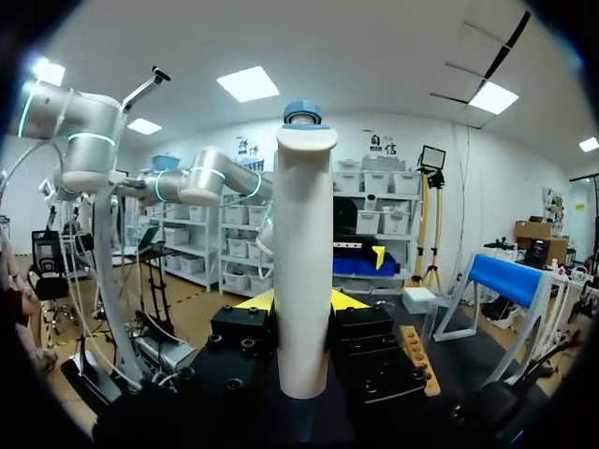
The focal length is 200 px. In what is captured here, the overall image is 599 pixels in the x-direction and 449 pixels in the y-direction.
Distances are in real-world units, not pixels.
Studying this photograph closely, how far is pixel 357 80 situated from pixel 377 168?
1143 millimetres

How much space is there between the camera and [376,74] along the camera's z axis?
5.220 feet

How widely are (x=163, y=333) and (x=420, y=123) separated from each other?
354.0 centimetres

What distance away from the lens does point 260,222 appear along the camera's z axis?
2.275 metres

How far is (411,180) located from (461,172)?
1178mm

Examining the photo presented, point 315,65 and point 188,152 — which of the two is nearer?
point 315,65

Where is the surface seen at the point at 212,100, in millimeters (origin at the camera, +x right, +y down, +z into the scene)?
(-1273, -1656, 2208)

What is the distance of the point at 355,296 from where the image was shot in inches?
31.95

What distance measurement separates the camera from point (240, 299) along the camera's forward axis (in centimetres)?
226.0

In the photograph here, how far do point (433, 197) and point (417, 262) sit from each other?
1.001 metres

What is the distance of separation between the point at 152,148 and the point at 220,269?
384.4cm

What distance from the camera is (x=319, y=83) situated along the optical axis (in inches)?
75.56

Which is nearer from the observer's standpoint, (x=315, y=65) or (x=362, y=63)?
(x=362, y=63)

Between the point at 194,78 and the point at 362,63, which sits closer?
the point at 362,63

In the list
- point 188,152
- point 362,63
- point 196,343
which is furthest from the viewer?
point 188,152

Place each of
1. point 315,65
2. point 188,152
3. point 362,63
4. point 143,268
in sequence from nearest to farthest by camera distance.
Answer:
point 362,63 < point 315,65 < point 143,268 < point 188,152

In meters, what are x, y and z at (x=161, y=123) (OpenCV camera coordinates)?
(-2.605, -1.731, 2.619)

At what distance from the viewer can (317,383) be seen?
7.6cm

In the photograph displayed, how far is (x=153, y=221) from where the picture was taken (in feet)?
9.747

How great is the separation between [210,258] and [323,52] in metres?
2.940

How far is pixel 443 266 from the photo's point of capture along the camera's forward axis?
6.925ft

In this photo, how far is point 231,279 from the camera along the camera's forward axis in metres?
2.261

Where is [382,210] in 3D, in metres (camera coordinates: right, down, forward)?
(0.798, -0.084, 1.891)
